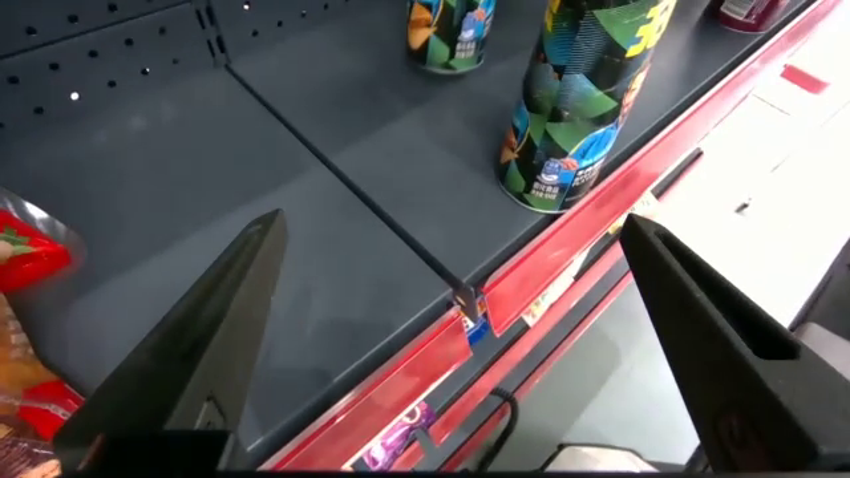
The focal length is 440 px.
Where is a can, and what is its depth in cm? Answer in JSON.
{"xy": [586, 75], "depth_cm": 22.3}
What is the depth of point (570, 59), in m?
0.221
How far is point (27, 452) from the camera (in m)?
0.162
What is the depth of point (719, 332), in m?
0.089
